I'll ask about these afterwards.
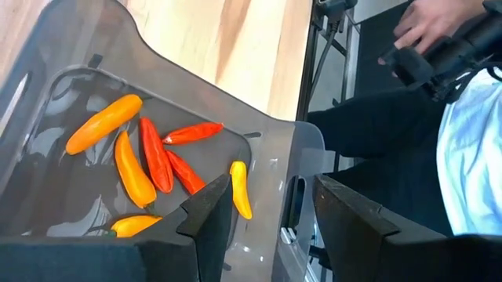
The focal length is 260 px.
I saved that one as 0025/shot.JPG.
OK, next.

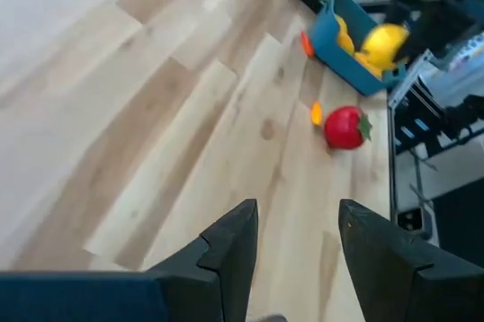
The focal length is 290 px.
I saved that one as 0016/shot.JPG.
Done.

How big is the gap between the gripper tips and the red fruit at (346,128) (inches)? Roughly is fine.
The red fruit at (346,128) lies roughly 13 inches from the fingertips.
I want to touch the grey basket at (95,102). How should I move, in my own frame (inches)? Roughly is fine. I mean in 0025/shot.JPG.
Measured from the fingertips in the gripper frame, the grey basket at (95,102) lies 5 inches to the left, 1 inch up and 3 inches forward.
